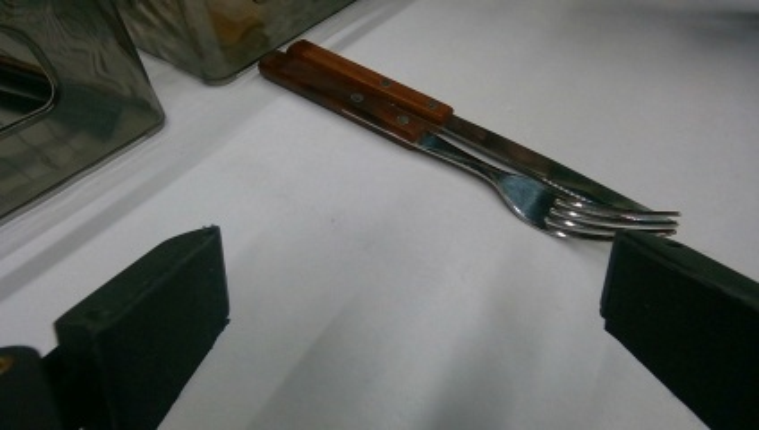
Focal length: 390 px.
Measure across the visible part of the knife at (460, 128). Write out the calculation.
Physical size ≈ 18.5 cm
Endpoints: (291, 43), (624, 210)
Size in the image = √((624 − 291)² + (210 − 43)²) = 373 px
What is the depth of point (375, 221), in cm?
15.8
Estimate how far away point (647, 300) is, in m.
0.067
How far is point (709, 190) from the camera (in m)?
0.178
